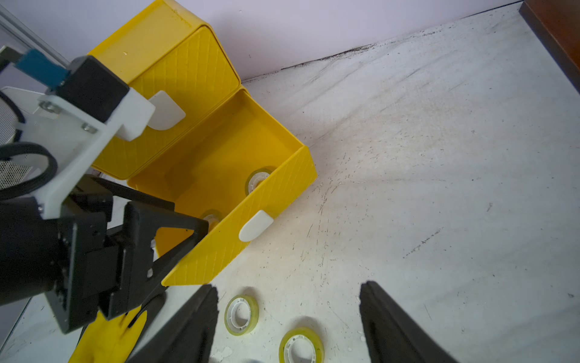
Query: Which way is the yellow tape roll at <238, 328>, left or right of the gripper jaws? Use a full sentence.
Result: Relative to the gripper, the yellow tape roll at <238, 328> is on the left.
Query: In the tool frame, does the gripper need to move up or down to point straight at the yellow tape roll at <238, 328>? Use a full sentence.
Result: For pointing at the yellow tape roll at <238, 328>, the required vertical shift in the gripper frame is down.
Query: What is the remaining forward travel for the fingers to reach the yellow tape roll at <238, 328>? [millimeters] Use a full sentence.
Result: The remaining forward travel before the fingers are even with the yellow tape roll at <238, 328> is 90 mm.
